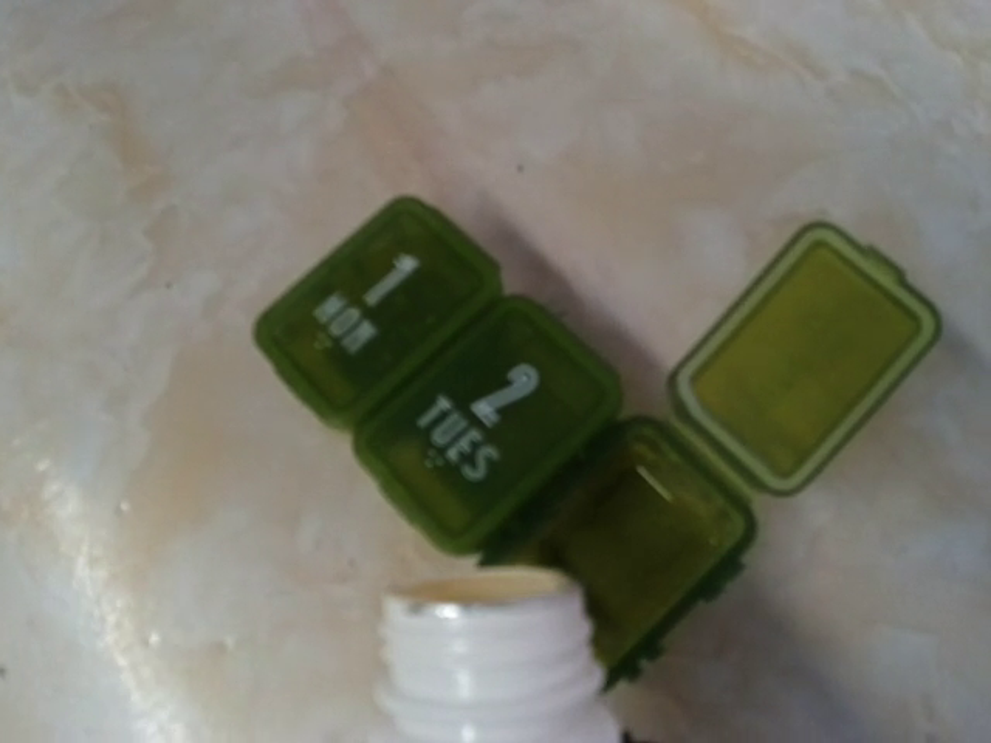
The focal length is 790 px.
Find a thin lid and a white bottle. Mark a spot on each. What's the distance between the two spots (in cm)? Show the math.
Thin lid: pixel (830, 325), depth ≈ 12.2 cm
White bottle: pixel (490, 661), depth ≈ 7.7 cm
Gap in the image plane ≈ 6.6 cm
Depth gap = 12.2 - 7.7 = 4.5 cm
Distance = sqrt(gap in the image plane^2 + depth gap^2) = sqrt(6.6^2 + 4.5^2) = 8.0 cm
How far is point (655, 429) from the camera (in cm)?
12.6
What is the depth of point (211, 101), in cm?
18.8
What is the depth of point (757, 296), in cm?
12.7
